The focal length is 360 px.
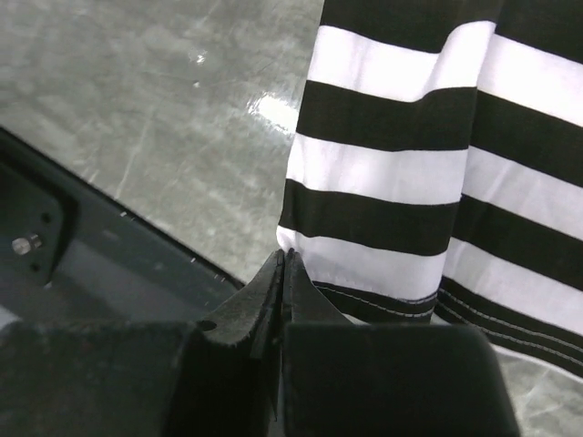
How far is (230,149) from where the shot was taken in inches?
6.74

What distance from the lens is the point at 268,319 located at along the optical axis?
3.22 inches

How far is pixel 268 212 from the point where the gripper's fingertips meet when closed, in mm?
37

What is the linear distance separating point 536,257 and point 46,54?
250 mm

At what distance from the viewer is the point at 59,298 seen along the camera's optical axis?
0.23 meters

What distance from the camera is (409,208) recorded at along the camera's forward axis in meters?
0.15

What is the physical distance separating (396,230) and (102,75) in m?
0.16

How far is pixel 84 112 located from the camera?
0.18 meters

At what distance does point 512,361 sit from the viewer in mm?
172

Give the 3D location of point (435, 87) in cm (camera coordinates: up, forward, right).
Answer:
(4.9, 13.6, 5.2)

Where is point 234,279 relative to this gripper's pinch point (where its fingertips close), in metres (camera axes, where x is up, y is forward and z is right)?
(-0.016, 0.048, -0.030)

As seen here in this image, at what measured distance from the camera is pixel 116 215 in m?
0.20

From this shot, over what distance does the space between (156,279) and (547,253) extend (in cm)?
19.8

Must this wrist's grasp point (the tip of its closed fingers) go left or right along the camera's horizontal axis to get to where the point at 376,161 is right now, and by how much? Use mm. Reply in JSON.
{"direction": "right", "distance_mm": 38}

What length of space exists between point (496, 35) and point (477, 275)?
97 mm

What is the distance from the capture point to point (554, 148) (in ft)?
0.44

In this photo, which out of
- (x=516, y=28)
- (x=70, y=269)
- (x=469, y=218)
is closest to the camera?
(x=516, y=28)

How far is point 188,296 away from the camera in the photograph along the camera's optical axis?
0.21 metres

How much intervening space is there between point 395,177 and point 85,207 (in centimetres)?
17.3

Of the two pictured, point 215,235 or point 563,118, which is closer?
point 563,118

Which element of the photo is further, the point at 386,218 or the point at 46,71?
the point at 46,71

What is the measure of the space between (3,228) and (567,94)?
0.30m

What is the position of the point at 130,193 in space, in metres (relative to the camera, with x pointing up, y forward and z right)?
(0.013, 0.195, -0.092)

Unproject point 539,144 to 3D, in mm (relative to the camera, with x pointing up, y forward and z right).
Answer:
(28, 136, 93)

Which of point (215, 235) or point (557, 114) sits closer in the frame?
point (557, 114)

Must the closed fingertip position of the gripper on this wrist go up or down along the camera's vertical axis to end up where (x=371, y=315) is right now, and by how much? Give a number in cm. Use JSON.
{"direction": "down", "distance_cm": 2.8}

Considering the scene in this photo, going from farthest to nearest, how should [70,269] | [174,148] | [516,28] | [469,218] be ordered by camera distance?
1. [70,269]
2. [174,148]
3. [469,218]
4. [516,28]
